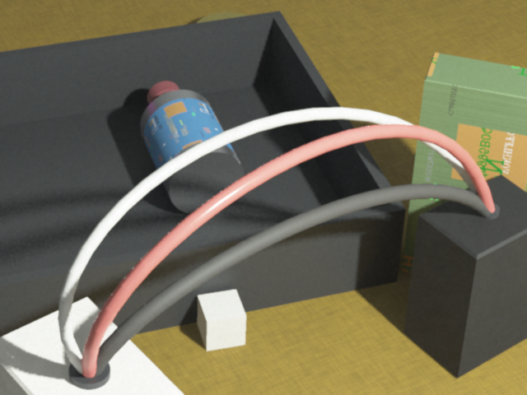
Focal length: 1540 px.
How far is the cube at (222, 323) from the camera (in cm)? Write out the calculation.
Actual size ≈ 4.2 cm
Opposite edges: (217, 292), (226, 347)
Size in the image = √((226 - 217)² + (347 - 292)²) = 56 px
Depth = focal length × actual size / size in the image = 1540 × 4.2 / 56 = 115.5 cm
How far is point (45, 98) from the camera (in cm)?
137.1
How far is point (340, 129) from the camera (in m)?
1.273
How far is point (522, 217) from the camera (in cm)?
111.0
